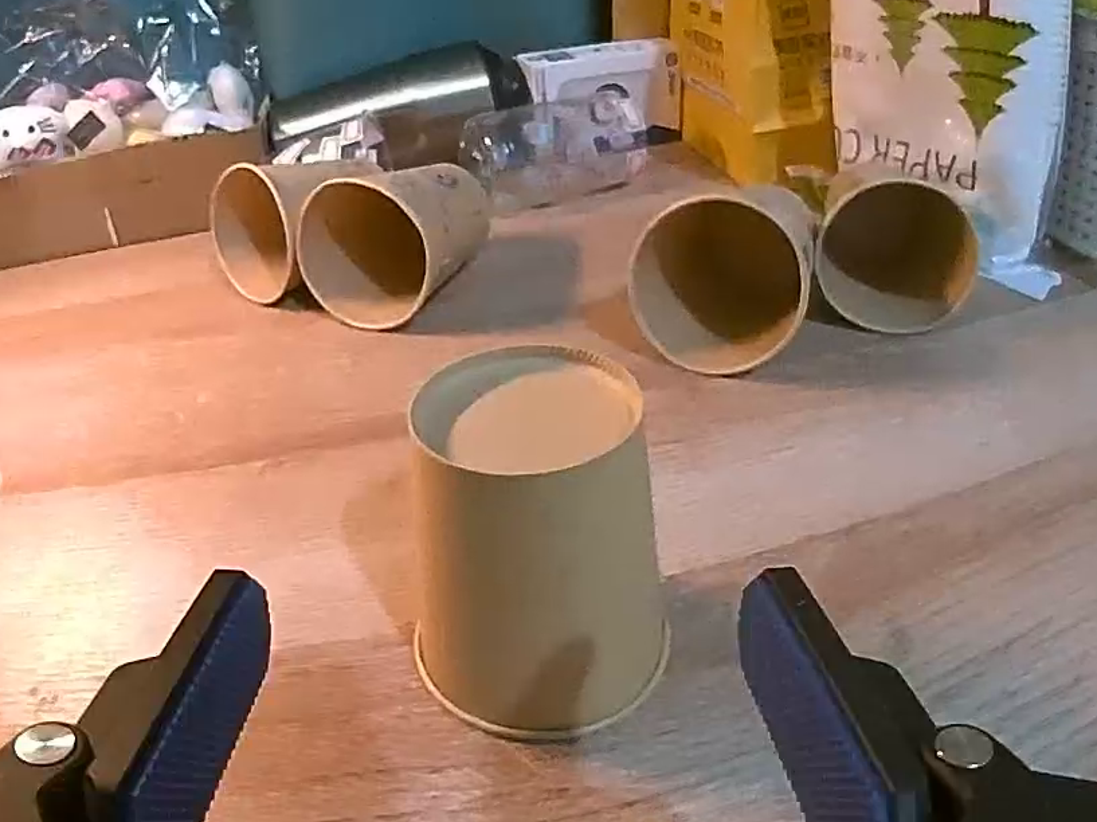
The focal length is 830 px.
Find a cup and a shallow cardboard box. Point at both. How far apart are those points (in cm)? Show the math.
Cup: at (541, 592), depth ≈ 17.4 cm
Shallow cardboard box: at (147, 192), depth ≈ 49.7 cm
Gap across the image ≈ 29.0 cm
Depth gap = 49.7 - 17.4 = 32.3 cm
Straight-line distance = √(gap across the image² + depth gap²) = √(29.0² + 32.3²) = 43.4 cm
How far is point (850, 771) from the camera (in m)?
0.076
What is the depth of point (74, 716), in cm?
19.7
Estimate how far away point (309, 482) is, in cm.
28.8
